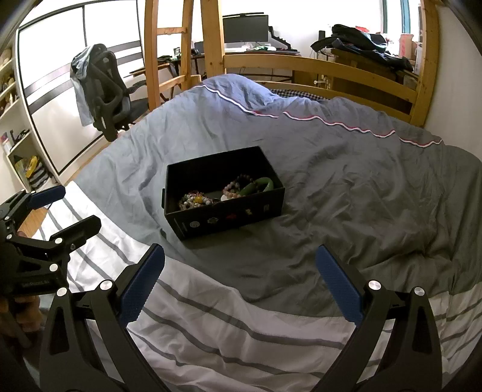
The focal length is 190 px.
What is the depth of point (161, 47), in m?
1.68
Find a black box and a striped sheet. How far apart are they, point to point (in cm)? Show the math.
Black box: at (206, 175), depth ≈ 34.0 cm
Striped sheet: at (198, 334), depth ≈ 17.4 cm
Difference across the image ≈ 20.4 cm
Depth difference = 34.0 - 17.4 = 16.6 cm
Distance = √(difference across the image² + depth difference²) = √(20.4² + 16.6²) = 26.3 cm
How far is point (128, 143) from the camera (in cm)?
40.9
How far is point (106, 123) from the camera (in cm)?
112.2
